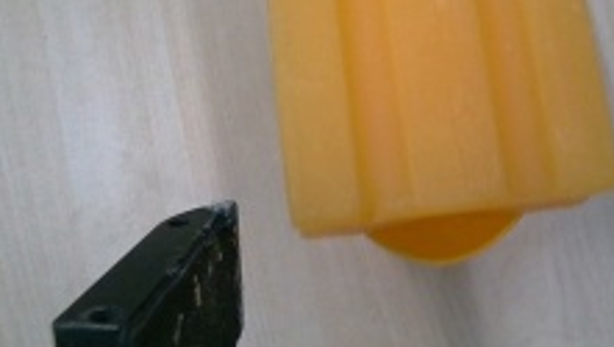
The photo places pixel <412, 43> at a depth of 13.1 cm.
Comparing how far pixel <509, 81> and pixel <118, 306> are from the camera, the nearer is pixel <118, 306>.
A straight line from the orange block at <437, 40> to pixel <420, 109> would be 1.6 cm long.
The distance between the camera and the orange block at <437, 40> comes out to 13.0 cm.
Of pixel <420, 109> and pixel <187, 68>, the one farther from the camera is pixel <187, 68>.
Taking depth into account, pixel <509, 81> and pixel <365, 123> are 3.3 cm apart.
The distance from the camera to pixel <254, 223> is 21.5 cm.
